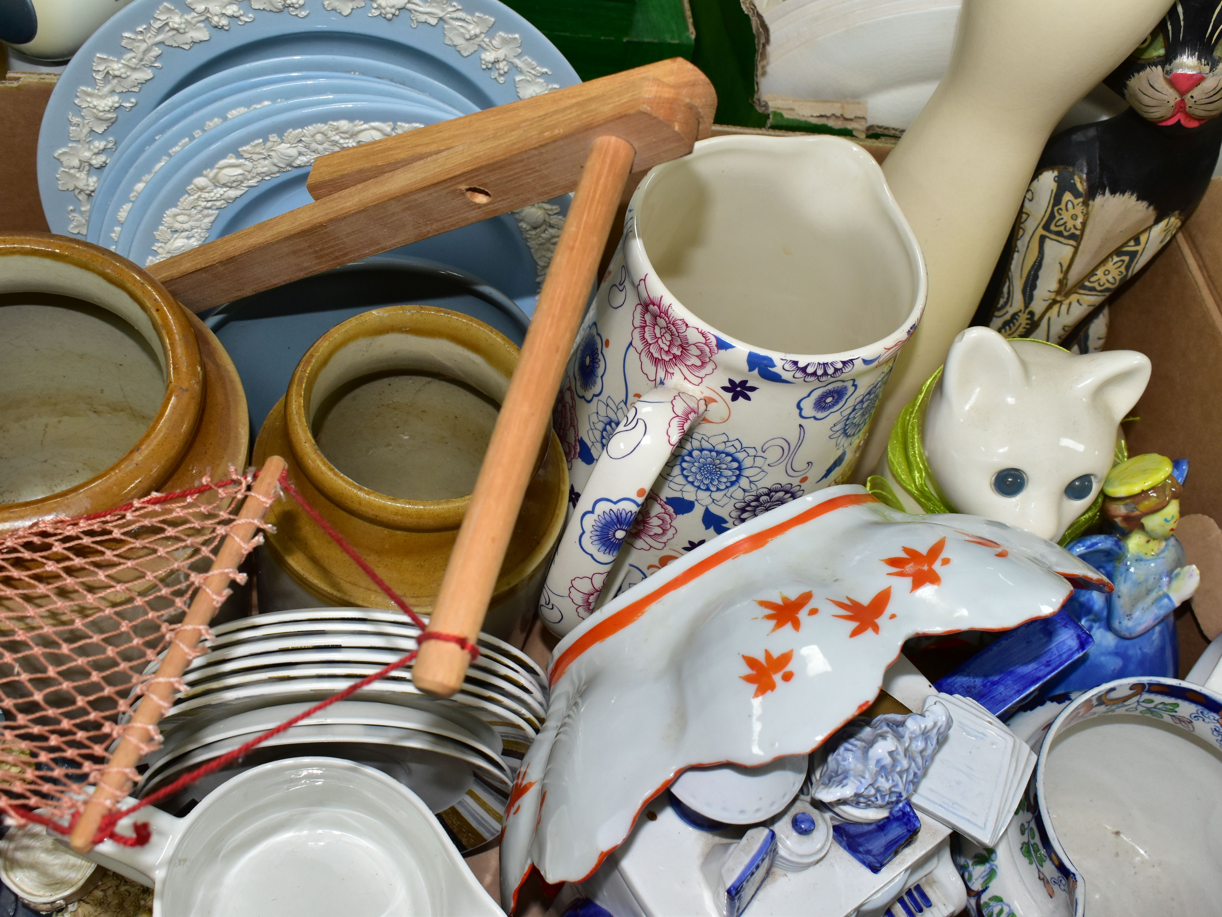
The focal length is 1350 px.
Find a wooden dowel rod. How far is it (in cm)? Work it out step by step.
Pixel: (524, 420)
Opposite edges: (433, 692), (619, 139)
Size in pixels = sqrt((619 - 433)^2 + (692 - 139)^2) = 583 px
Physical size ≈ 20.1 cm
Distance from the camera = focal length * physical size / size in pixels = 1350 * 20.1 / 583 = 46.5 cm
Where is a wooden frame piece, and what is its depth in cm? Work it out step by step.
Pixel: (448, 179)
Opposite edges: (164, 282), (708, 84)
Size in pixels = sqrt((708 - 164)^2 + (282 - 84)^2) = 579 px
Physical size ≈ 24.1 cm
Distance from the camera = focal length * physical size / size in pixels = 1350 * 24.1 / 579 = 56.2 cm
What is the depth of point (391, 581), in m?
0.574
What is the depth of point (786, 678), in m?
0.489
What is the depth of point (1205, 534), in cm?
70.9
